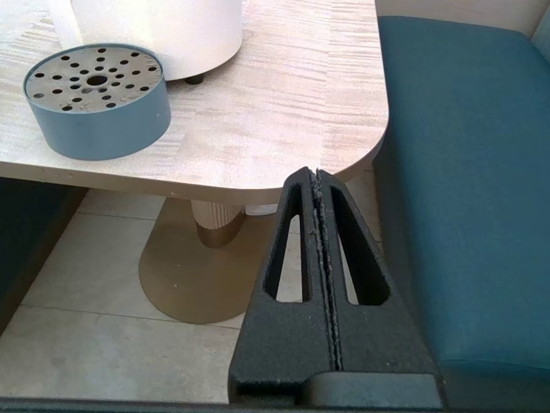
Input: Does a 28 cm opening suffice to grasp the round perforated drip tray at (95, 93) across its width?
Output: Yes
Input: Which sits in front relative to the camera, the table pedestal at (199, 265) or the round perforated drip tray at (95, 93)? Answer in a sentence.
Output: Between the table pedestal at (199, 265) and the round perforated drip tray at (95, 93), the lens is nearest to the round perforated drip tray.
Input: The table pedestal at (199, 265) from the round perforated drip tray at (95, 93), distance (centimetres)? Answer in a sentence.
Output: The Euclidean distance from the table pedestal at (199, 265) to the round perforated drip tray at (95, 93) measures 80.6 cm.
